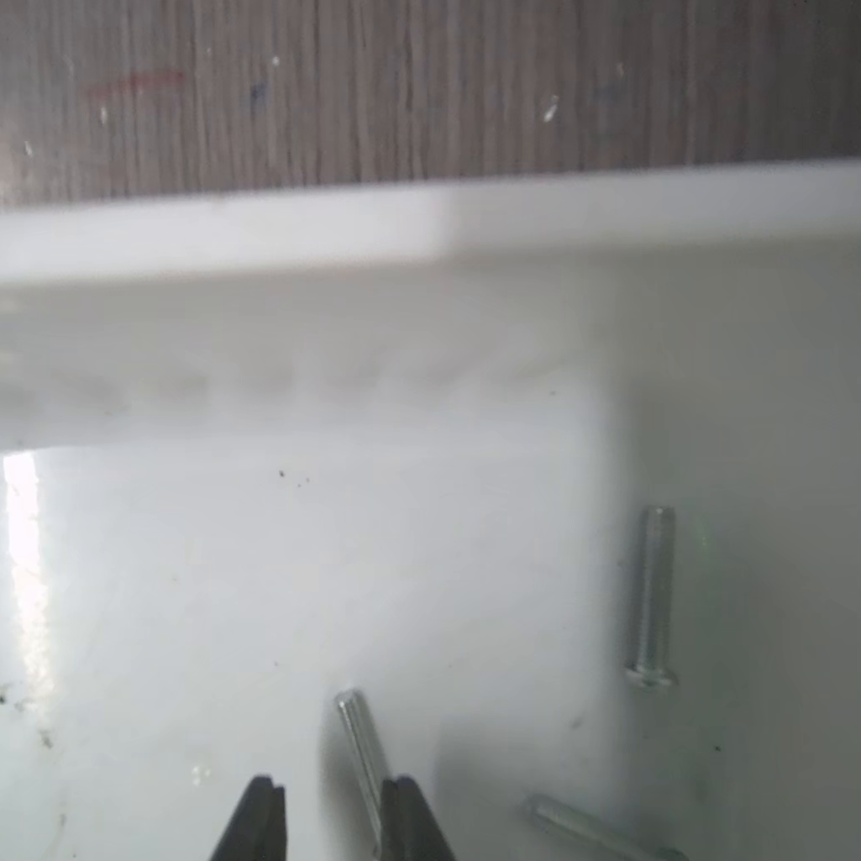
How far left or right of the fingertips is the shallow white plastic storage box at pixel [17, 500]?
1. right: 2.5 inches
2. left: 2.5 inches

2

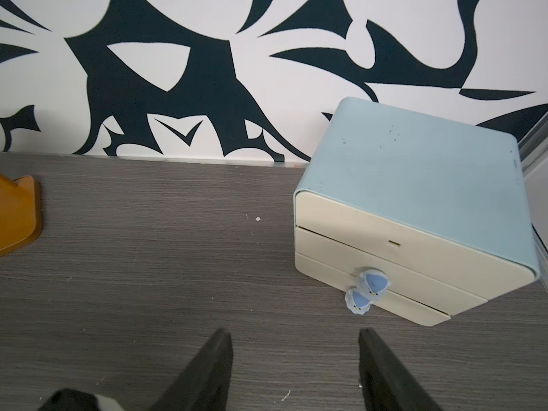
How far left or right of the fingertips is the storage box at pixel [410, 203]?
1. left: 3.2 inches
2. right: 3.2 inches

2

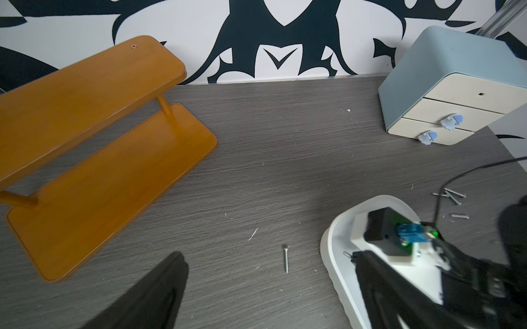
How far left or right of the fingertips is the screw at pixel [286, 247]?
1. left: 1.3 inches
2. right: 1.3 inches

2

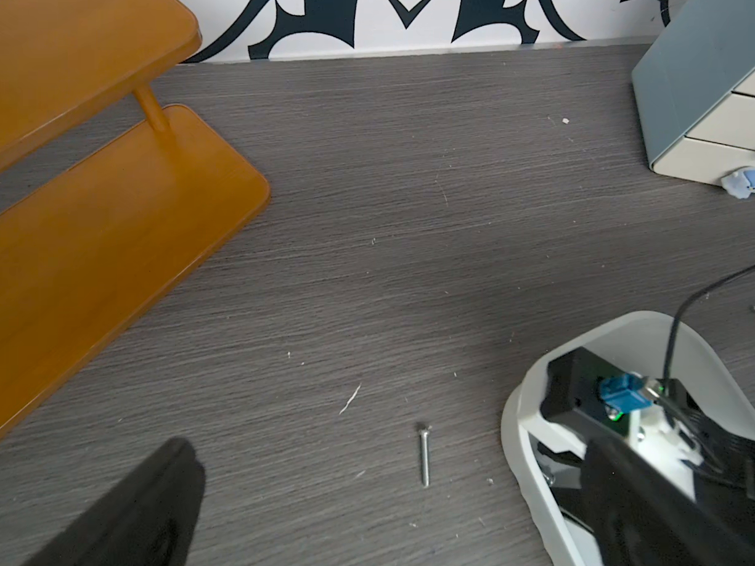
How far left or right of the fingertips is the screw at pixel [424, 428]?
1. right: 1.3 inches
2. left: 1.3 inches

1

